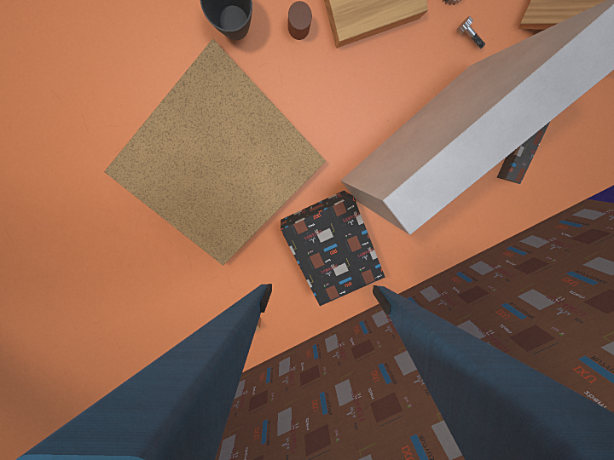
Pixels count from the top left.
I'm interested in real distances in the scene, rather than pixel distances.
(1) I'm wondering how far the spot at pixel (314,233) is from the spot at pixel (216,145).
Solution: approx. 19 cm
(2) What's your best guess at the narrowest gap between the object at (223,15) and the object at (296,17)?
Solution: approx. 4 cm
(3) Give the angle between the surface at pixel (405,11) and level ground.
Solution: approx. 0 deg
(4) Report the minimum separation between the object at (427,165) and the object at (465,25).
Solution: approx. 2 cm
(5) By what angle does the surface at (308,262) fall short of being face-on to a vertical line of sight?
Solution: approx. 0 deg
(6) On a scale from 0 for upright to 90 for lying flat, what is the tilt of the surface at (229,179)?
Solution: approx. 90 deg
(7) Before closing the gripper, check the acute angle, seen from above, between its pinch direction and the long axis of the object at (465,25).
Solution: approx. 36 deg
